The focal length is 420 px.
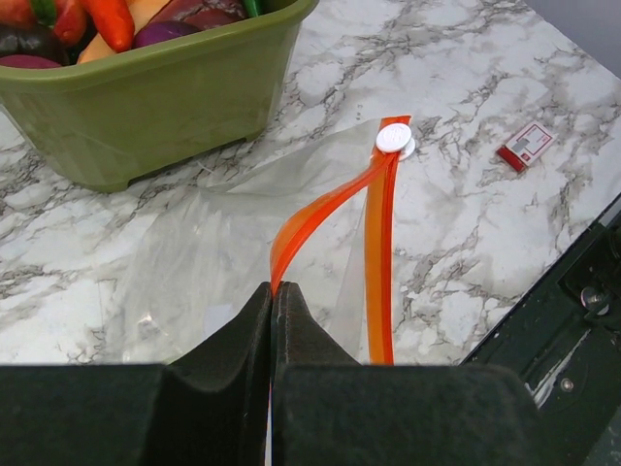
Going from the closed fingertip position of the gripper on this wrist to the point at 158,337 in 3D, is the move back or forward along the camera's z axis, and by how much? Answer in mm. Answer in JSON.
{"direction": "forward", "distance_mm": 198}

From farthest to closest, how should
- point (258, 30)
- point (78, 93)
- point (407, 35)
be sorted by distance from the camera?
point (407, 35) → point (258, 30) → point (78, 93)

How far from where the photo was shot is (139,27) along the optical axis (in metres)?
0.36

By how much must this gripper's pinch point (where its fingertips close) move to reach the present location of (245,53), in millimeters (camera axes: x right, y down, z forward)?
(-37, -153, 162)

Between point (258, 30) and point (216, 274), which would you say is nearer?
point (258, 30)

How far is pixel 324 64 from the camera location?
0.52 metres

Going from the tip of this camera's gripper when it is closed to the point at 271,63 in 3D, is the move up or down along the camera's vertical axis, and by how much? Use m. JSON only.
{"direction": "up", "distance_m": 0.158}

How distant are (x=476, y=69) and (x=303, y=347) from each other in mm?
582

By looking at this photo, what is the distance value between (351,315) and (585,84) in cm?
49.2

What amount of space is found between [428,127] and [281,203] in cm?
21.0

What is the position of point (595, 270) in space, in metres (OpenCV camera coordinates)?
(0.302, 0.040, 0.452)

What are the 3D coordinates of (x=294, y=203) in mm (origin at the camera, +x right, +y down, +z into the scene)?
(-17, -30, 427)

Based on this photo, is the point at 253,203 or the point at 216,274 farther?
the point at 253,203

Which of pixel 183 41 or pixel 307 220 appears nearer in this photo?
pixel 307 220

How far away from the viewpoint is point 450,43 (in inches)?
22.88

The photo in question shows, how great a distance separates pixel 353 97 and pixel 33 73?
348mm

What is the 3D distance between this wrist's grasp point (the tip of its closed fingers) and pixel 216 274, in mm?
243

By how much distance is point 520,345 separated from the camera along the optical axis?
40.6 centimetres

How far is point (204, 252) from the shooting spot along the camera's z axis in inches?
15.21

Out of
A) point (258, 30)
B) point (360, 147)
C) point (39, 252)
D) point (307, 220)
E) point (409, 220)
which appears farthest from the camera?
point (360, 147)

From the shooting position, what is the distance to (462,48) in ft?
1.90

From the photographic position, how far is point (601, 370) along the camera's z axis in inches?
16.03

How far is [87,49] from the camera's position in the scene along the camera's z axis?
33.6 centimetres

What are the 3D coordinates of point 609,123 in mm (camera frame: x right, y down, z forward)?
(399, -145, 570)

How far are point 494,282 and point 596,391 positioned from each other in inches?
5.19

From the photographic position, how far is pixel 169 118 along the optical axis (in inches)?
12.91

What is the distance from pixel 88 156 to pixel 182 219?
0.333 ft
